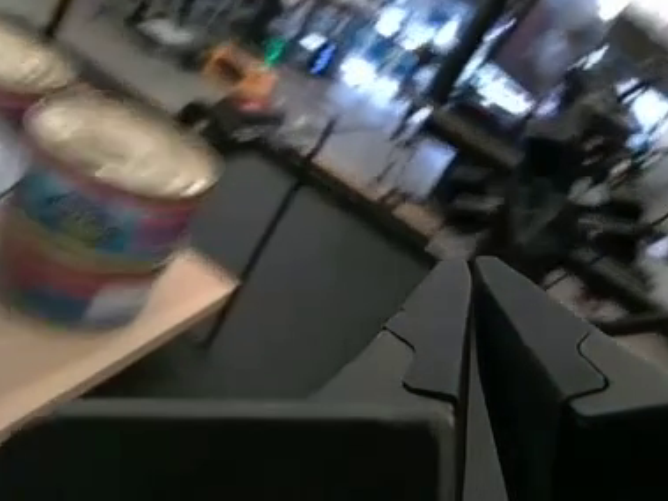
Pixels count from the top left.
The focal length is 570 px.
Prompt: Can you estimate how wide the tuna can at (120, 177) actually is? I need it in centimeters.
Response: approx. 7.2cm

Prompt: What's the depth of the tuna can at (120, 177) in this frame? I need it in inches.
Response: approx. 9.6in

